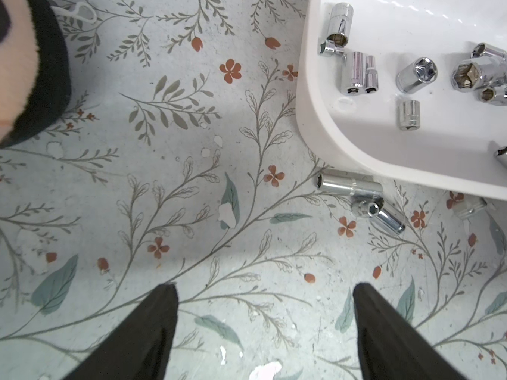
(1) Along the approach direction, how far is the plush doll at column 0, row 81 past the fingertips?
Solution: 4.1 cm
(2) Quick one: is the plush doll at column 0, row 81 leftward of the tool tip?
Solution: yes
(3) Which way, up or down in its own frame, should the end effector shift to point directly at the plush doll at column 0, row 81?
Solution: up
